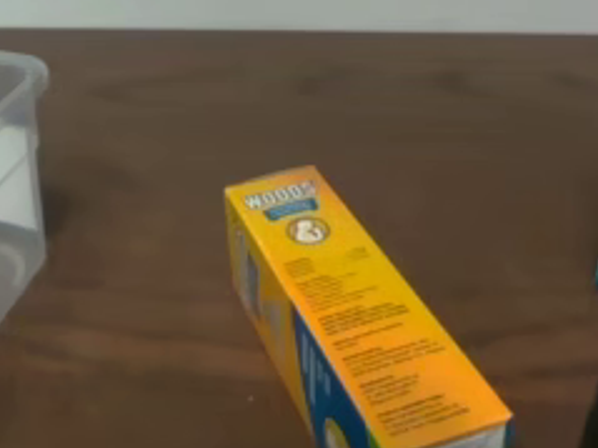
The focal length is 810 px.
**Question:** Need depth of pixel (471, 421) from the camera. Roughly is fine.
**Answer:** Its depth is about 25 cm.

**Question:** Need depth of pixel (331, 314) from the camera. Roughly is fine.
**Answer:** Its depth is about 28 cm.

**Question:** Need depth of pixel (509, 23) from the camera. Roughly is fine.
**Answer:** Its depth is about 60 cm.

